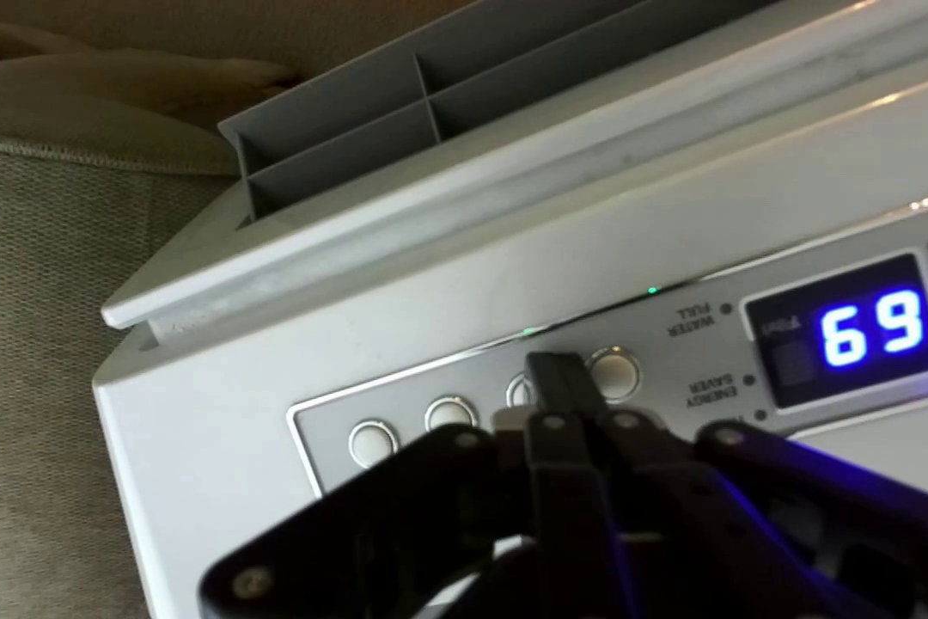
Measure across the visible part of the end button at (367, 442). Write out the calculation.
Physical span ~ 1.5 cm
Edge pixels: (351, 453), (390, 430)
Span in the image = sqrt((390 - 351)**2 + (453 - 430)**2) = 45 px
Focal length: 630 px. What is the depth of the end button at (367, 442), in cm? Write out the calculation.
Distance from the camera = focal length * physical span / span in the image = 630 * 1.5 / 45 = 21.0 cm
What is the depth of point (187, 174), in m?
0.363
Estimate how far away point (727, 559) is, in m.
0.082
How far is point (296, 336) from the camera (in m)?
0.195
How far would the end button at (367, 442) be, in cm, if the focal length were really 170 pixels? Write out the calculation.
Distance from the camera = focal length * physical span / span in the image = 170 * 1.5 / 45 = 5.7 cm
